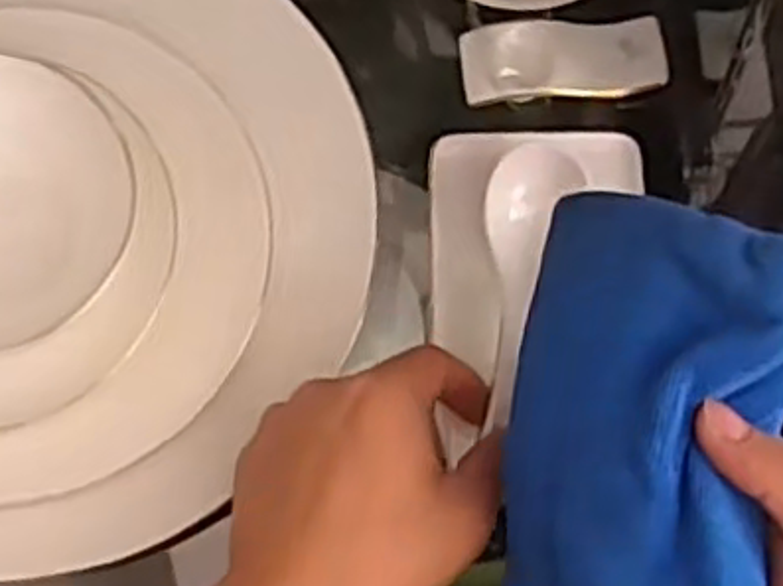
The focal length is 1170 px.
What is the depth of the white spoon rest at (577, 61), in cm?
47.7
